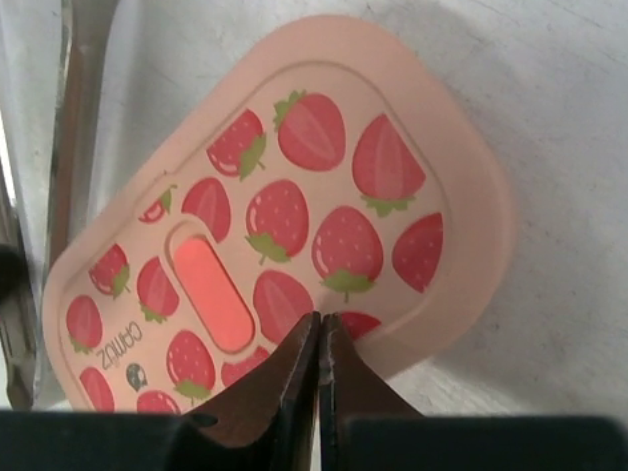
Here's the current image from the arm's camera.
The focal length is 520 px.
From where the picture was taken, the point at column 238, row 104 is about 16 centimeters away.
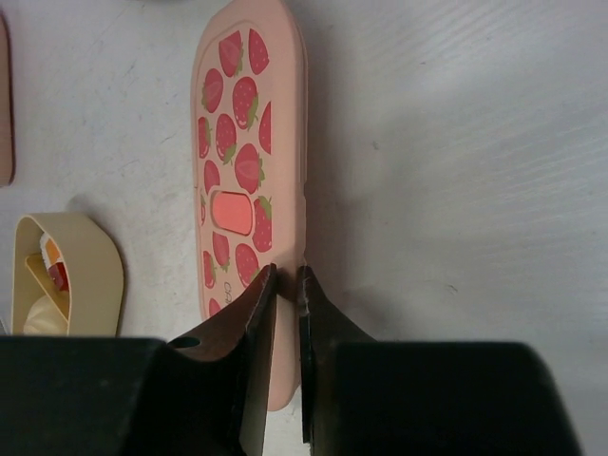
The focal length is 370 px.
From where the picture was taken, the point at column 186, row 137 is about 23 centimeters away.
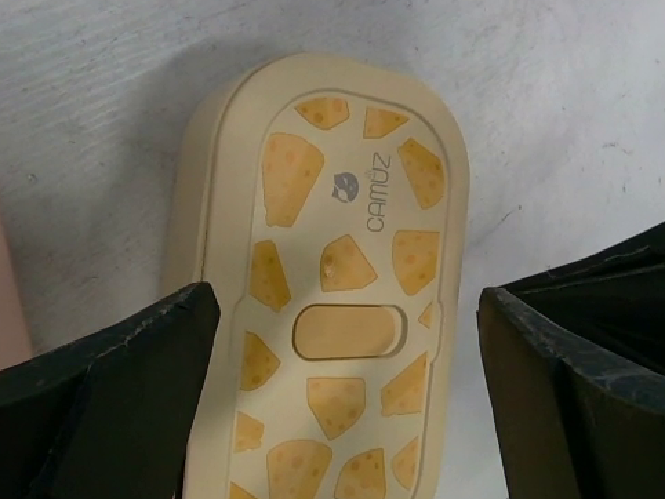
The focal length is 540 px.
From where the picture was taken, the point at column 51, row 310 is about 19 centimeters away.
